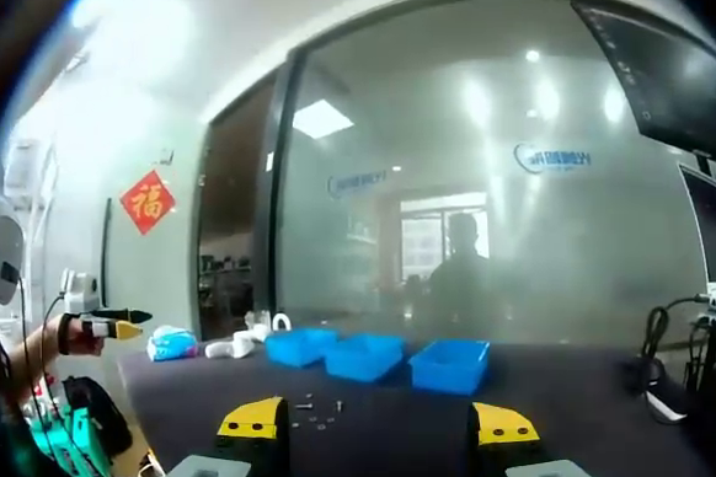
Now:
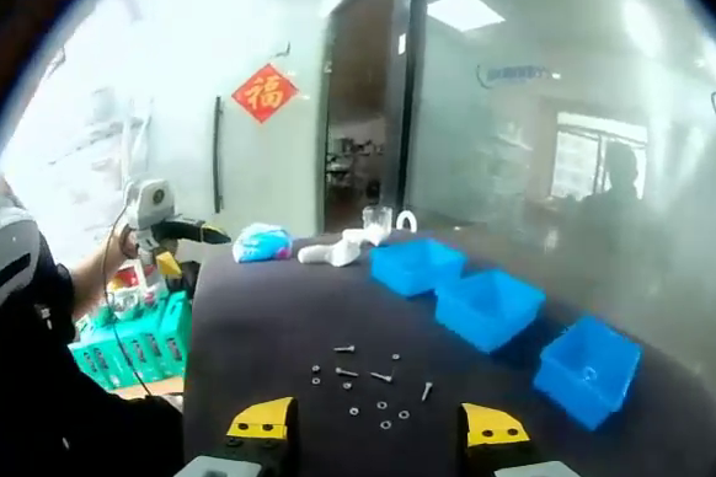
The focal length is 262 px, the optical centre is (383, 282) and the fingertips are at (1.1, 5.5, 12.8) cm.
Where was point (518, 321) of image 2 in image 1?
[390, 357]
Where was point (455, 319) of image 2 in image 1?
[343, 368]
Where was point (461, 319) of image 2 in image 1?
[348, 365]
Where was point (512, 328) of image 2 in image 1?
[387, 363]
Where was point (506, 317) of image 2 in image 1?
[378, 352]
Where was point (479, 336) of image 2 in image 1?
[364, 373]
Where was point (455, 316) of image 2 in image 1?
[342, 366]
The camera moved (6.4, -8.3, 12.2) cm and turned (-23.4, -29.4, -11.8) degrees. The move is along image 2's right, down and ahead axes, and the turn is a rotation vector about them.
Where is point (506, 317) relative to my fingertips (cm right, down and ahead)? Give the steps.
Same point in image 1: (378, 352)
Lens distortion: small
With the camera's turn undone = (378, 352) rotated by (23.4, 29.4, 11.8) degrees = (519, 256)
Disparity in y = 256 - 317 = -61 px
Pixels from centre = 256 - 282 = -26 px
Depth = (focal length * move down - pixels from centre * move ahead) / disparity = (262 * (-8.3) - (-26) * 12.2) / (-61) = (-2174.6 - (-317.2)) / (-61) = -1857.4 / (-61) = 30.4 cm
Right of the camera: about 15.5 cm
Down from the camera: about 4.4 cm
Offset = (right, down, depth) - fingertips = (15.5, 4.4, 30.4) - (1.1, 5.5, 12.8) = (14.4, -1.1, 17.6) cm
Is that point where the fingertips would close? no
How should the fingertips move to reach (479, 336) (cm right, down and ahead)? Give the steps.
Same point in image 1: (364, 373)
Lens distortion: small
With the camera's turn undone = (364, 373) rotated by (23.4, 29.4, 11.8) degrees = (496, 273)
Disparity in y = 273 - 336 = -63 px
Pixels from centre = 273 - 282 = -9 px
Depth = (focal length * move down - pixels from centre * move ahead) / disparity = (262 * (-8.3) - (-9) * 12.2) / (-63) = (-2174.6 - (-109.8)) / (-63) = -2064.8 / (-63) = 32.8 cm
Right of the camera: about 12.7 cm
Down from the camera: about 7.1 cm
Offset = (right, down, depth) - fingertips = (12.7, 7.1, 32.8) - (1.1, 5.5, 12.8) = (11.6, 1.6, 20.0) cm
Is that point where the fingertips would close? no
